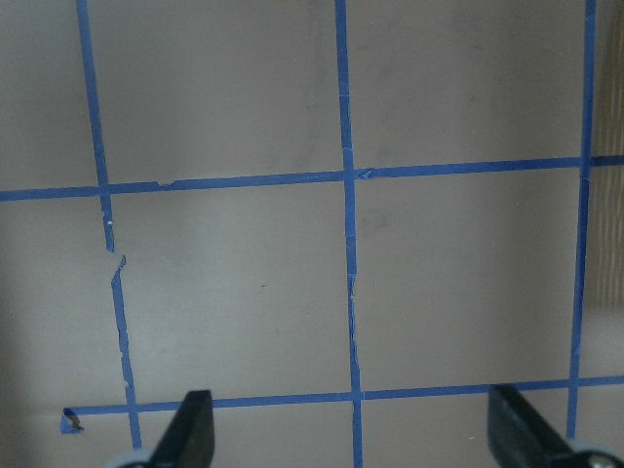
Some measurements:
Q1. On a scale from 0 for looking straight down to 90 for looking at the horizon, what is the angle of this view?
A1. approx. 10°

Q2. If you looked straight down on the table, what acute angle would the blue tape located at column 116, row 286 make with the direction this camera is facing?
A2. approx. 0°

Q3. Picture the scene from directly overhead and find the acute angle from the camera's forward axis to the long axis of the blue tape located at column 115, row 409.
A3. approx. 88°

